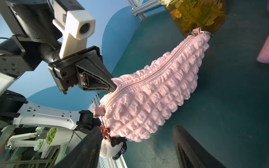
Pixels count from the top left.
Measured from the fingertips, the bag @ (152, 94) is 107 mm away.
Measured from the fingertips, the decoration @ (109, 148) is 171 mm away.
